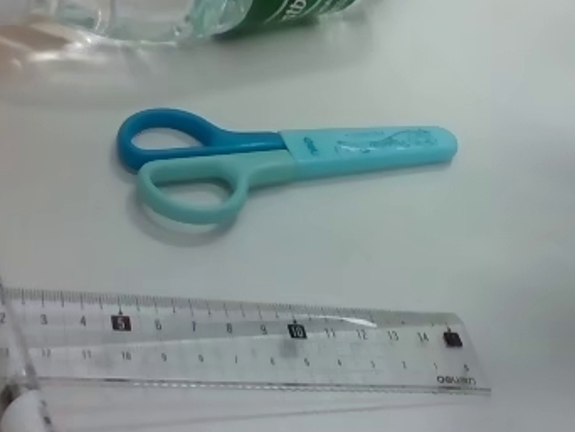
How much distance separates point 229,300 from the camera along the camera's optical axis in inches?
11.57

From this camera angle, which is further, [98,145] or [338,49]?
[338,49]

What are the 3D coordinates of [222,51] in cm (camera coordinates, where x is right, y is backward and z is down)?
(-2.4, -38.1, -6.2)

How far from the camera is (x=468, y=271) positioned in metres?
0.33

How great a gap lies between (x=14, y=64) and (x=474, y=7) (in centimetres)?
21.0

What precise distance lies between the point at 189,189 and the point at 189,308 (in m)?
0.05

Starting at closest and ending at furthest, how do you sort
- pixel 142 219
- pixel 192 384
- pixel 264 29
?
pixel 192 384 → pixel 142 219 → pixel 264 29

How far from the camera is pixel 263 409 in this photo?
27.0cm

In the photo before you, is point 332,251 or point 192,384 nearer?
point 192,384

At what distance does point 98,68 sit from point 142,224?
76 millimetres

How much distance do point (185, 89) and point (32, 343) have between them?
12.6 cm

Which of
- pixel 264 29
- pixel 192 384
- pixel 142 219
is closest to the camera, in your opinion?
pixel 192 384

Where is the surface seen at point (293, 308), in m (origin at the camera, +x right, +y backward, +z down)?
(0.002, -0.295, 0.027)

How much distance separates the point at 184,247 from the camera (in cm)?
30.4

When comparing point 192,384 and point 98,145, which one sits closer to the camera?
point 192,384

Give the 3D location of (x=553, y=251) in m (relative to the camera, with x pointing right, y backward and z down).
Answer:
(0.090, -0.349, 0.012)

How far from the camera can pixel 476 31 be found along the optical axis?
1.442 ft

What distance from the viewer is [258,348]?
0.929ft

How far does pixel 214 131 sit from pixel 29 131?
0.06 m

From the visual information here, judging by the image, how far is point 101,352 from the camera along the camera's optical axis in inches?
10.59

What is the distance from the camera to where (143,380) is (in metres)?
0.27

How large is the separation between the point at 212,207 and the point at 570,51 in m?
0.21

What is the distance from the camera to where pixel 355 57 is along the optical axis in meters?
0.40
